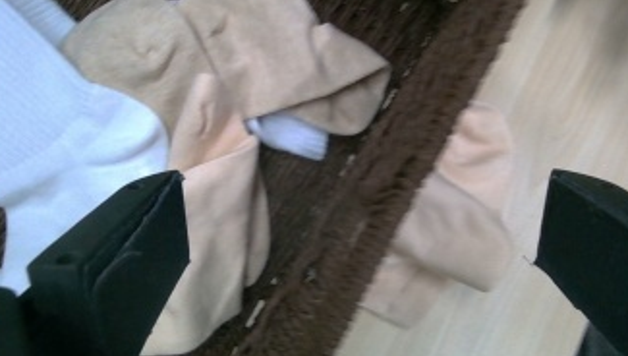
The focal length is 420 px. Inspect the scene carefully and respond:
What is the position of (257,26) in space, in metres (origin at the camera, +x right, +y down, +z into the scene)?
(-0.030, -0.083, 0.226)

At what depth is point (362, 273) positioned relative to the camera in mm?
136

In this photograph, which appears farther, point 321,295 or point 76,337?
point 321,295

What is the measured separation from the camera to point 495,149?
0.270 m

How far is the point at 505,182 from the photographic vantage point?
0.268m

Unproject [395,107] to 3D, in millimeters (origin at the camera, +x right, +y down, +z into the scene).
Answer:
(42, -36, 214)

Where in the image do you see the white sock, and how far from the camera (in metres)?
[39, 124], 0.206 metres

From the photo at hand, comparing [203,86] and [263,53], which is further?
[263,53]

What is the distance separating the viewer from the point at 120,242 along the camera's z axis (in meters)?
0.070

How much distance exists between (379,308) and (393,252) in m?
0.033

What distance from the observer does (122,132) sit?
0.215 m

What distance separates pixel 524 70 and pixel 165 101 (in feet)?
0.765

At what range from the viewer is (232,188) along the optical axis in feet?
0.667

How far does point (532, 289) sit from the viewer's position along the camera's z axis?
0.857 feet

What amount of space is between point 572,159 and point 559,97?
44 mm

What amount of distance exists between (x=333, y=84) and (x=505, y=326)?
179 mm

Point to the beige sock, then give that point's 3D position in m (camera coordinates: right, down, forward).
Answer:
(232, 37), at (-0.045, -0.078, 0.232)

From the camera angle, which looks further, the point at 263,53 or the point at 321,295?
the point at 263,53

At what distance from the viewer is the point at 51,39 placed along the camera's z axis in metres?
0.211
